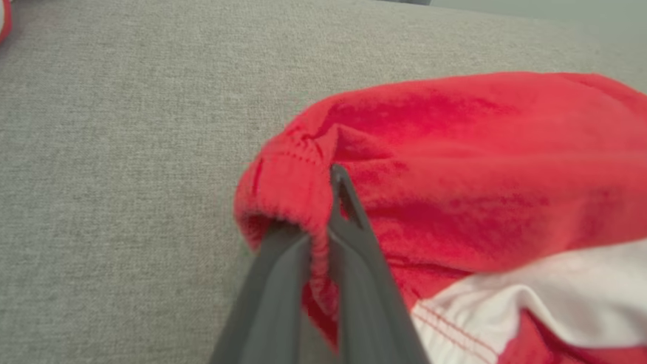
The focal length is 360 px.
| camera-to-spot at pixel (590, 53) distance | 0.31 metres. |
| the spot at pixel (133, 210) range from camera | 0.14 metres. |
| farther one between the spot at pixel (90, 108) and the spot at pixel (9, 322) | The spot at pixel (90, 108). |
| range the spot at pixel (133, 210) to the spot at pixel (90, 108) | 0.06 metres. |
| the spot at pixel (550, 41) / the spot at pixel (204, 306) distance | 0.34 metres. |
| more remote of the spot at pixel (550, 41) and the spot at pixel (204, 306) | The spot at pixel (550, 41). |
